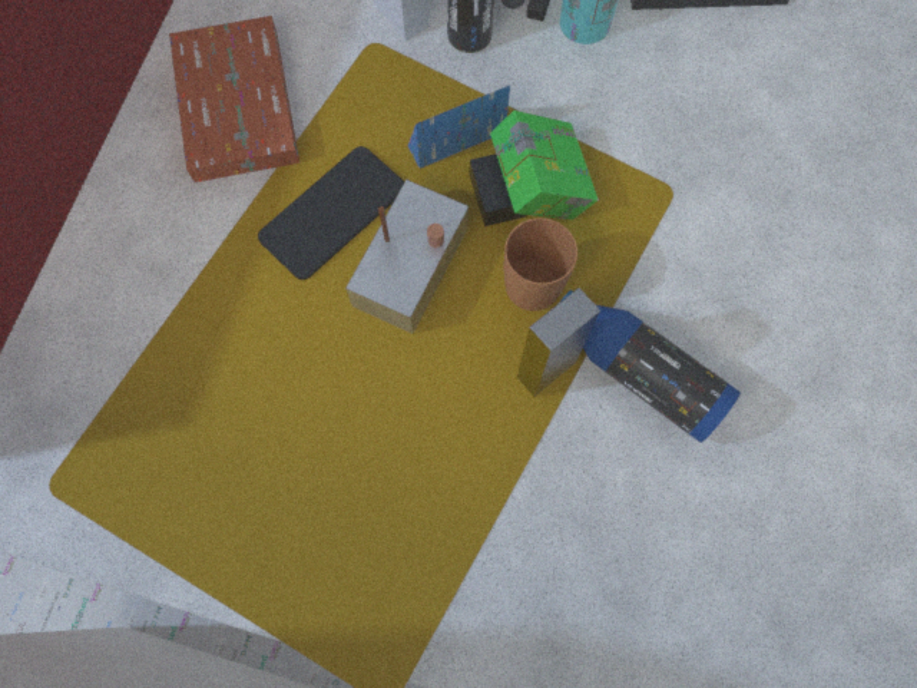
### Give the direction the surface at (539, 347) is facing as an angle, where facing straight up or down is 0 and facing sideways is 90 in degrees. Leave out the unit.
89

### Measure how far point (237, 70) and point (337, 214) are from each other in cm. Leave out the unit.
20.6

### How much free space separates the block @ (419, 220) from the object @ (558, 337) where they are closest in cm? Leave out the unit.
11.7

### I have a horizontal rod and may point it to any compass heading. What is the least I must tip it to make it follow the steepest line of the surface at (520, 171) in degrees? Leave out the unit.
54

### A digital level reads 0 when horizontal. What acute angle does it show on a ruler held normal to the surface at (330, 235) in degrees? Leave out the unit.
90

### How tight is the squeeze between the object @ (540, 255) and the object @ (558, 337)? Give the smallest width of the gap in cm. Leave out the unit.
3.6

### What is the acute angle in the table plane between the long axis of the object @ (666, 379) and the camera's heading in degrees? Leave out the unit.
51

